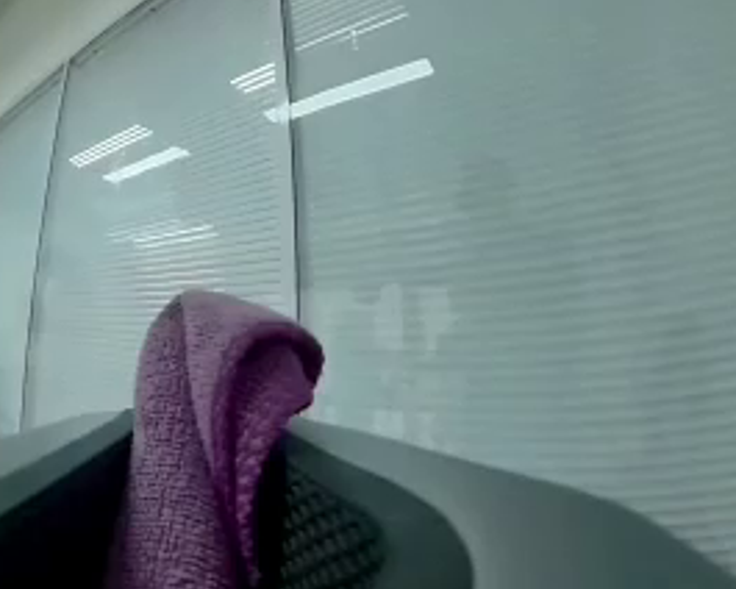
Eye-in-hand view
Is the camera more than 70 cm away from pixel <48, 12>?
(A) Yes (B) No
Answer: (A) Yes
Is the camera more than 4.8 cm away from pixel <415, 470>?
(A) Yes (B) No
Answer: (A) Yes
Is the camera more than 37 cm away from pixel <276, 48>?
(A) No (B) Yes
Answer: (B) Yes
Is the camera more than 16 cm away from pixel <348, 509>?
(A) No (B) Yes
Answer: (A) No
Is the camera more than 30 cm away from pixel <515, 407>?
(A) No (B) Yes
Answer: (B) Yes
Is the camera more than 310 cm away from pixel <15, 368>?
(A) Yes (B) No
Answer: (B) No
